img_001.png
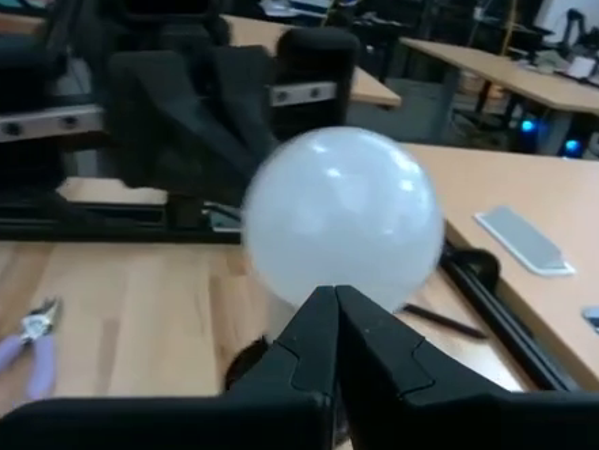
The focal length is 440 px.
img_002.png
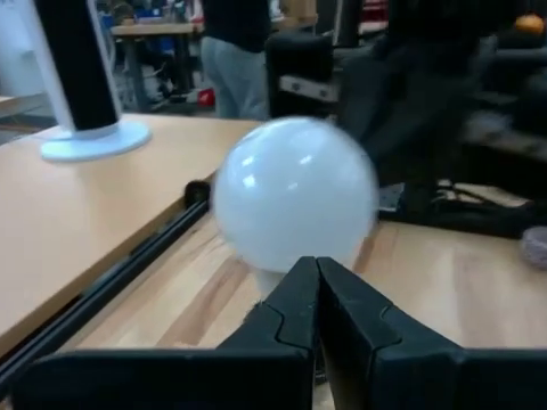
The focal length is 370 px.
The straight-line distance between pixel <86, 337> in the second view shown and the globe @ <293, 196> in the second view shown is 42.9 cm.
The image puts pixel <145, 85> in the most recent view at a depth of 307.4 cm.
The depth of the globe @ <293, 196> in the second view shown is 11.0 cm.
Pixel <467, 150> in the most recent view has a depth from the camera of 20.8 cm.
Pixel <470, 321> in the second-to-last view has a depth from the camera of 54.0 cm.
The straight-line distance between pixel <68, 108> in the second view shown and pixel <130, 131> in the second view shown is 18.5 cm.
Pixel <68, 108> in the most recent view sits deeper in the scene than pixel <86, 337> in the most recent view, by 47.0 cm.
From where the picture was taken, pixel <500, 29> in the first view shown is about 356.0 cm away.
